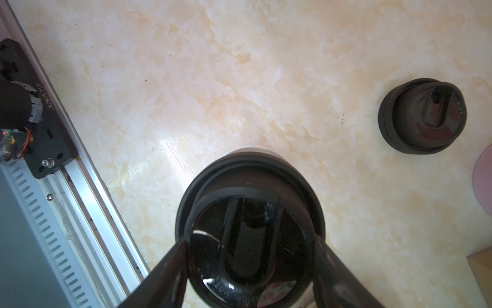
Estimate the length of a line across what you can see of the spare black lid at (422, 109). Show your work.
True size ≈ 9.0 cm
Edge pixels: (422, 78), (422, 154)
Apparent size = 154 - 78 = 76 px
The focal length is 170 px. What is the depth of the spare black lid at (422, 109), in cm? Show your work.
Distance = focal length · true size / apparent size = 170 · 9.0 / 76 = 20.1 cm
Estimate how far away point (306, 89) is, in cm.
24.3
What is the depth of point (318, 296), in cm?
8.3
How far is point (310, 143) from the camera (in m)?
0.24
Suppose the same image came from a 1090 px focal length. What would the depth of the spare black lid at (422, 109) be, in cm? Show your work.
Distance = focal length · true size / apparent size = 1090 · 9.0 / 76 = 129.1 cm
